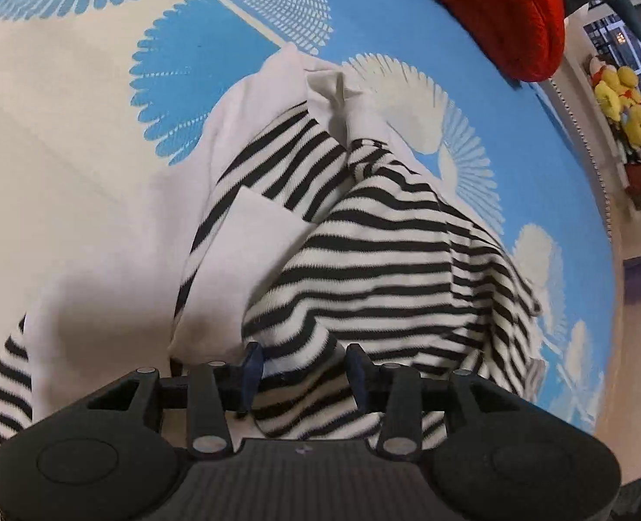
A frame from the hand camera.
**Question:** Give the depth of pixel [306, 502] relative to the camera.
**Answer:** 43 millimetres.

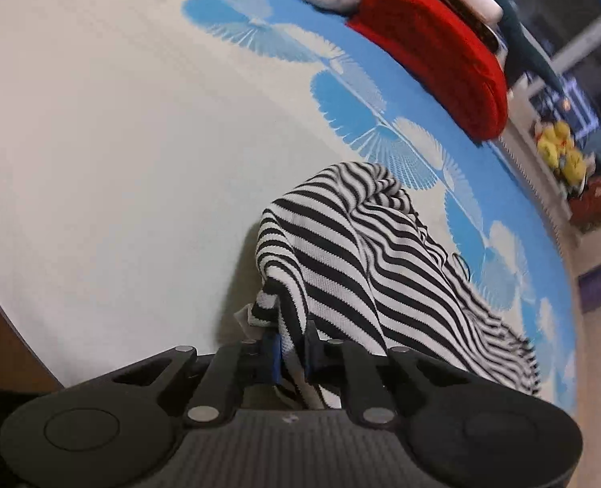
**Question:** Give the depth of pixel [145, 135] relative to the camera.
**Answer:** 254 millimetres.

